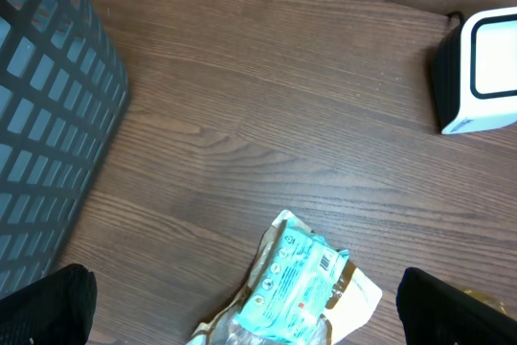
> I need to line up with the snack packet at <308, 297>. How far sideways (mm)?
Right: 73 mm.
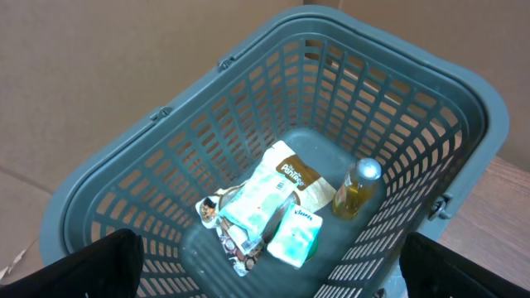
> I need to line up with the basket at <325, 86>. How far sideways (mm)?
Right: 101 mm.
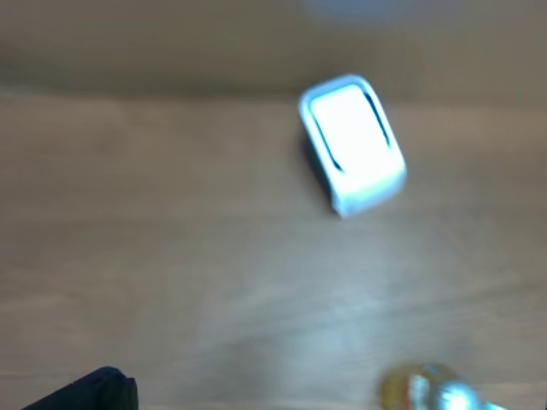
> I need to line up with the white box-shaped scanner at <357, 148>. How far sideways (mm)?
Right: 30 mm.
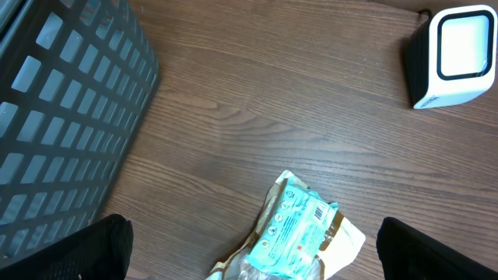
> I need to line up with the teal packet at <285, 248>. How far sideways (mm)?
Right: 48 mm.
